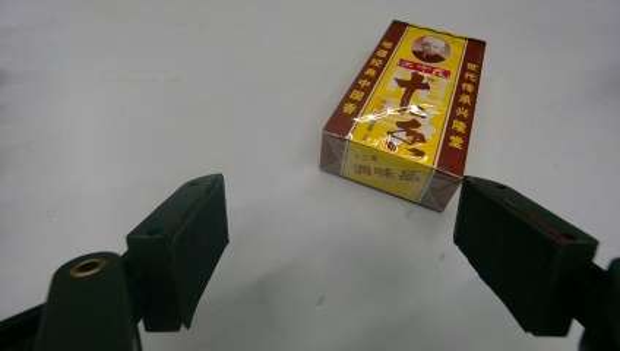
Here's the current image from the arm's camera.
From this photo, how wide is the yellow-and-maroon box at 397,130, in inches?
Probably around 2.2 inches.
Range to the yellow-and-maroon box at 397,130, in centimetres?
Its depth is about 13.4 centimetres.
